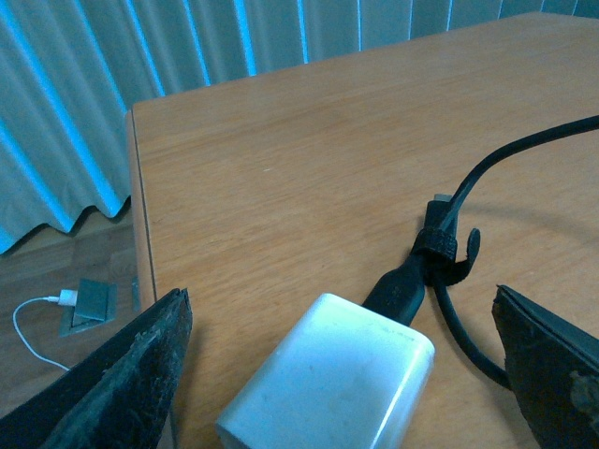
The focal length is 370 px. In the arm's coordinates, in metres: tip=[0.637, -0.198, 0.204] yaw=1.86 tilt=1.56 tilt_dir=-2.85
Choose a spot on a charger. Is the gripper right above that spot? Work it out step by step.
Charger: pixel (328, 380)
Spot straight below the gripper: (333, 322)
Error right in the image ≈ -0.002 m
Error up in the image ≈ -0.018 m
Image right, in the arm's axes = (cos(yaw), sin(yaw)) = (cos(1.86), sin(1.86)) = (-0.285, 0.958)
Image up, in the arm's axes = (-sin(yaw), cos(yaw)) = (-0.958, -0.285)
Move = error right * image right + error up * image up = -0.002 * (-0.285, 0.958) + (-0.018) * (-0.958, -0.285) = (0.018, 0.003) m
Target = tip + move = (0.637, -0.198) + (0.018, 0.003) = (0.655, -0.195) m
Distance to move = sqrt(0.018^2 + 0.003^2) = 0.018 m
Lined up (within 0.02 m)? 0.018 < 0.02, so yes
